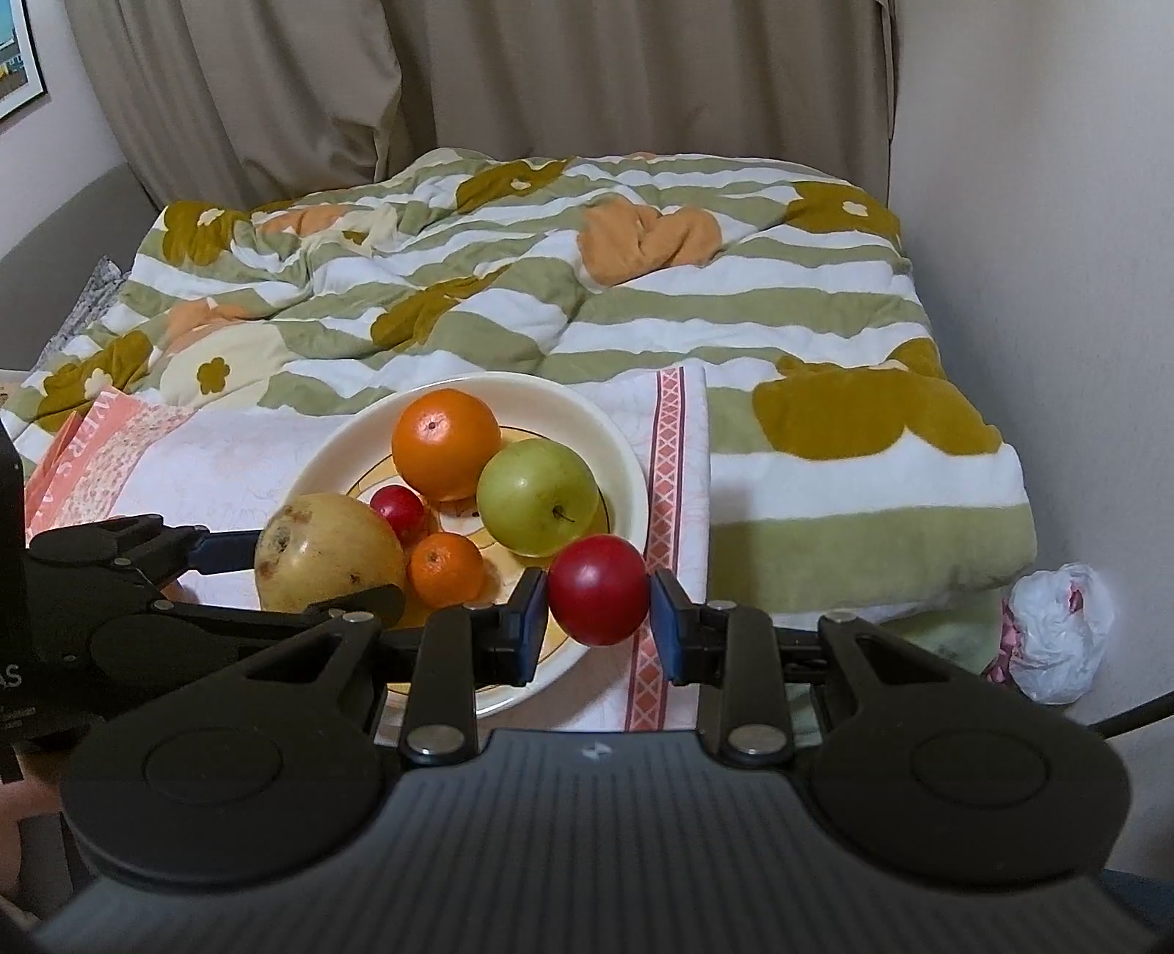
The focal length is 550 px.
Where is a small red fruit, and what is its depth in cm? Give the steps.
Position in the image: (596, 581)
Endpoints: (595, 535), (601, 646)
Apparent size = √((601 − 595)² + (646 − 535)²) = 111 px
True size ≈ 2.9 cm
Depth = focal length × true size ÷ apparent size = 550 × 2.9 ÷ 111 = 14.4 cm
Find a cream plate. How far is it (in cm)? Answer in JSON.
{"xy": [356, 465], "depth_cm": 30.4}
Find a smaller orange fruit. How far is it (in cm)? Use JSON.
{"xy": [446, 568], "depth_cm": 23.1}
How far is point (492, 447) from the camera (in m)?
0.270
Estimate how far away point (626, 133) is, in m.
1.158
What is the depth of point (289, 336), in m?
0.741
